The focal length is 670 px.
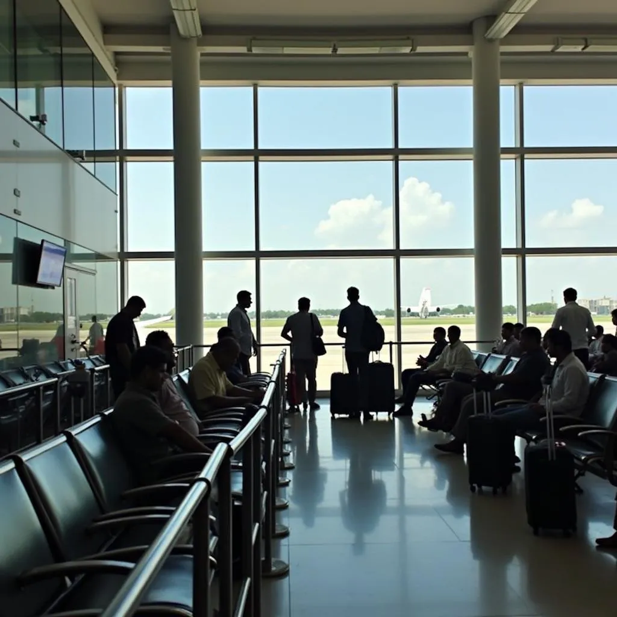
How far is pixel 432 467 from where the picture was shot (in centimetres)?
618

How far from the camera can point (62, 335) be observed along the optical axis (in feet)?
30.5

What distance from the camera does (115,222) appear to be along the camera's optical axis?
40.5 ft

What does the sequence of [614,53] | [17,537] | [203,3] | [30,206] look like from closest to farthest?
[17,537] → [30,206] → [203,3] → [614,53]

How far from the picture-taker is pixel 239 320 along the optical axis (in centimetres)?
917

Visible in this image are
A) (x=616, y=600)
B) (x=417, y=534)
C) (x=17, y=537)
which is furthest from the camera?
(x=417, y=534)

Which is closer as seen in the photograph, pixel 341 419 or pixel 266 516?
pixel 266 516

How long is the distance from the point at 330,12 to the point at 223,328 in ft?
21.2

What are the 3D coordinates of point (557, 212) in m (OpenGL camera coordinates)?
(4.80, 1.86, -12.91)

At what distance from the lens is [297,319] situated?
9922mm

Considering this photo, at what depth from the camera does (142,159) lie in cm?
1270

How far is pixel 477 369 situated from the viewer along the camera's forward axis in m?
8.45

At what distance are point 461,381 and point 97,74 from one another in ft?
26.5

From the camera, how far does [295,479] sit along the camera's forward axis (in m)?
5.72

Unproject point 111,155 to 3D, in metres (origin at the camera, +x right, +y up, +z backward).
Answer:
(-3.59, 2.79, -12.21)

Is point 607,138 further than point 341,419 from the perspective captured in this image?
Yes

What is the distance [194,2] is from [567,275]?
838 centimetres

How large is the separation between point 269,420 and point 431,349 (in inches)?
268

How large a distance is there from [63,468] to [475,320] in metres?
10.3

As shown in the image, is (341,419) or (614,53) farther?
(614,53)

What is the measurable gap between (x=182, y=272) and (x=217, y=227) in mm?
1555

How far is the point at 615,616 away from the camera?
298 centimetres

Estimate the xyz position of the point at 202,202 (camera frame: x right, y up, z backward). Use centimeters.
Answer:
(-194, 195, -1226)
